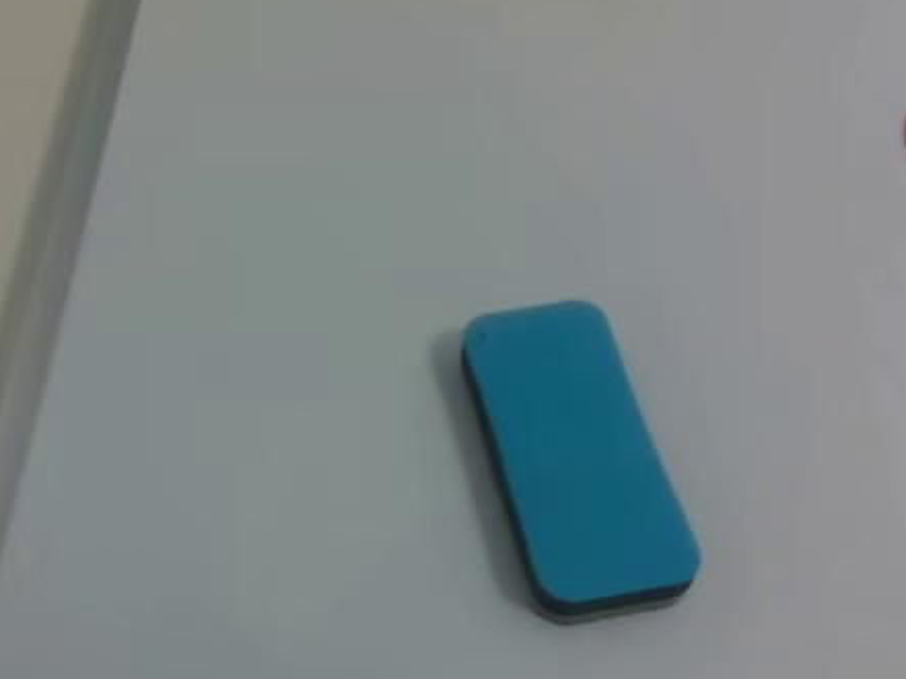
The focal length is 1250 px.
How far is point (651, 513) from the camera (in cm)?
38.6
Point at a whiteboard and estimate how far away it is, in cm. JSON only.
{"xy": [287, 249], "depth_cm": 46.0}
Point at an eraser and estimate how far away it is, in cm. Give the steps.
Position in the image: (579, 457)
Endpoints: (534, 306), (626, 609)
Apparent size = √((626 - 534)² + (609 - 306)²) = 317 px
True size ≈ 10.8 cm
Depth = focal length · true size / apparent size = 1250 · 10.8 / 317 = 42.6 cm
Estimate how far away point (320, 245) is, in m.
0.460
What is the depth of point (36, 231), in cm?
47.4
